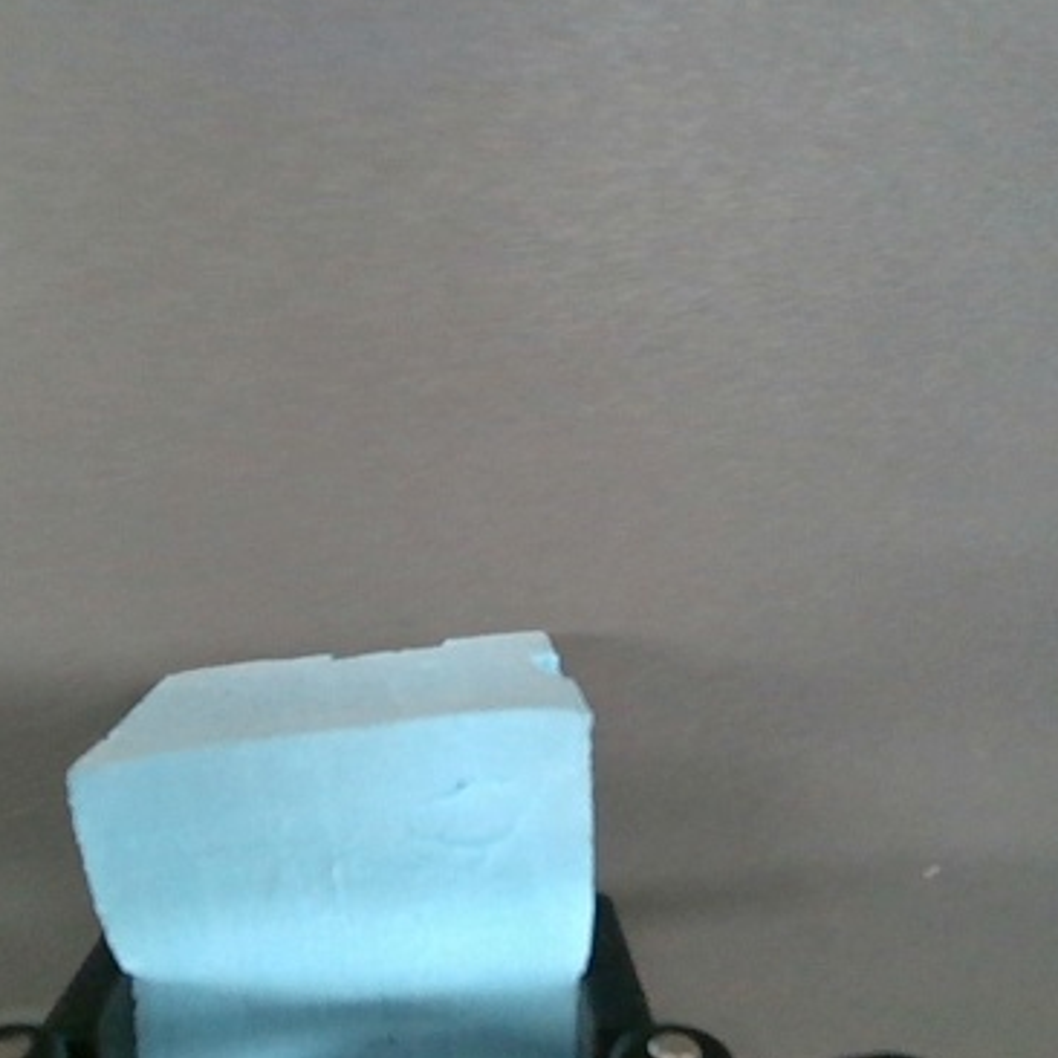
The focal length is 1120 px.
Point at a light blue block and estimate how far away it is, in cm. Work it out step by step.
Location: (316, 828)
Edges: (82, 855), (591, 804)
Size in pixels = √((591 - 82)² + (855 - 804)²) = 512 px
True size ≈ 6.0 cm
Depth = focal length × true size / size in pixels = 1120 × 6.0 / 512 = 13.1 cm
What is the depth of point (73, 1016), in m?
0.126
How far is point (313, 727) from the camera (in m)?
0.131
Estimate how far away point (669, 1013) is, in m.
0.208
